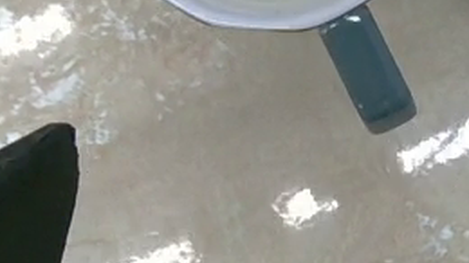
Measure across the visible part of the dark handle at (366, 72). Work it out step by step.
True size ≈ 1.5 cm
Opposite edges: (343, 84), (393, 59)
Size in the image = √((393 − 343)² + (84 − 59)²) = 56 px
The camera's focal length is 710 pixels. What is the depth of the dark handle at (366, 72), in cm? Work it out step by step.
Depth = focal length × true size / size in the image = 710 × 1.5 / 56 = 19.0 cm
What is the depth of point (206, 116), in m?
0.29
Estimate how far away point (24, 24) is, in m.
0.29
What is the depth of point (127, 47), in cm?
28.9
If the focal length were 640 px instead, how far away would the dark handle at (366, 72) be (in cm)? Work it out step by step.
Depth = focal length × true size / size in the image = 640 × 1.5 / 56 = 17.1 cm
